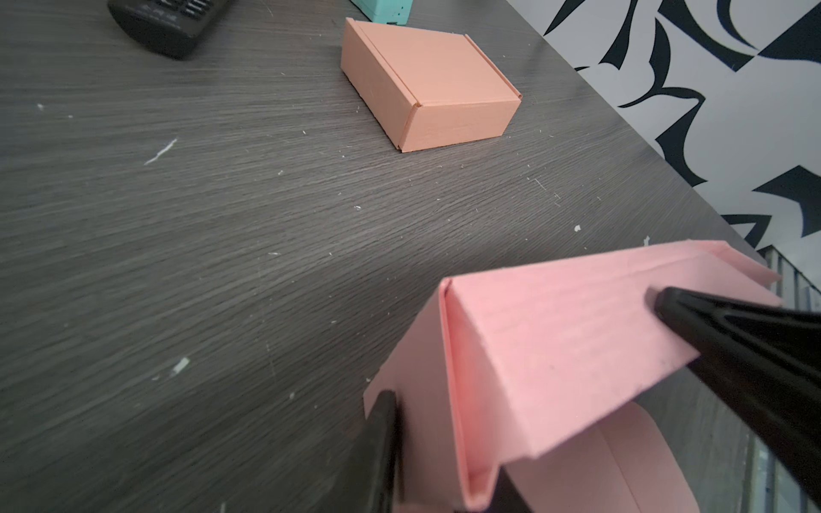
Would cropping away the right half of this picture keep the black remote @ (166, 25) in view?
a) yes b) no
a
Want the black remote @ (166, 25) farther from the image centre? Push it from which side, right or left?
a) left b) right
b
